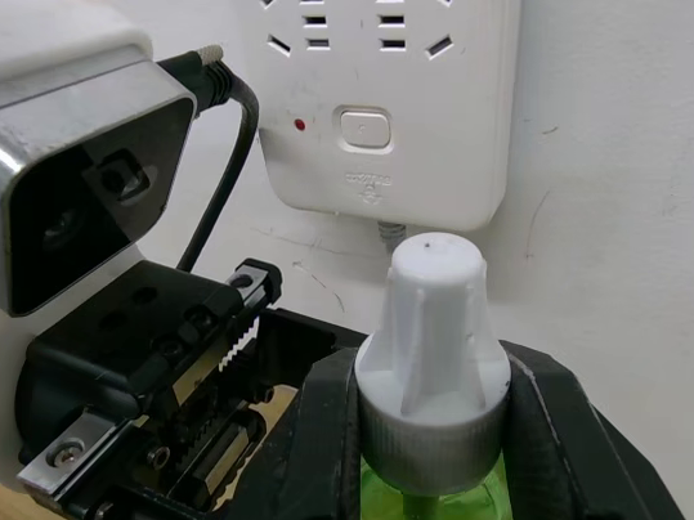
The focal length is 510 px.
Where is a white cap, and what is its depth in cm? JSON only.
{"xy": [431, 372], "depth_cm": 7.6}
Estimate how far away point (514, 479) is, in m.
0.082
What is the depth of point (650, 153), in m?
0.185
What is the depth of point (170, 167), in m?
0.101
